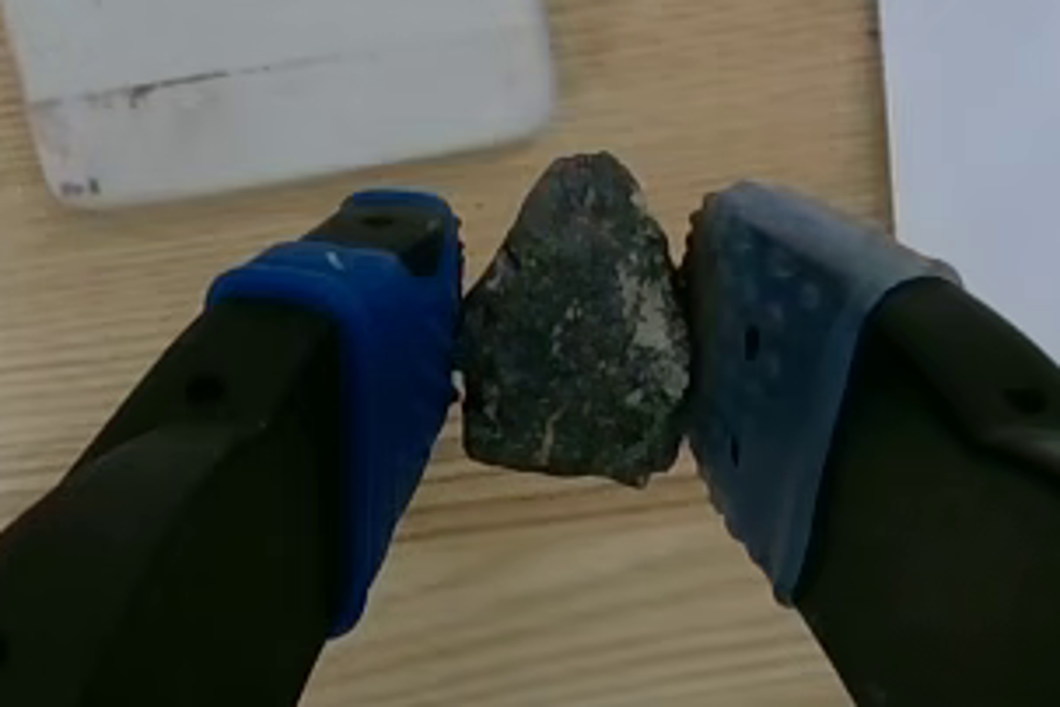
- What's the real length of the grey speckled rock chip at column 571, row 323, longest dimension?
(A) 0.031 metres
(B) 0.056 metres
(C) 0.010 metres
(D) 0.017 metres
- (A) 0.031 metres
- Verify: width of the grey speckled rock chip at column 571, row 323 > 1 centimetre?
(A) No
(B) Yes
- (B) Yes
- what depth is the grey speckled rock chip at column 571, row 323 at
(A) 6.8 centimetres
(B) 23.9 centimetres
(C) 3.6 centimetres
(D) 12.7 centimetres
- (D) 12.7 centimetres
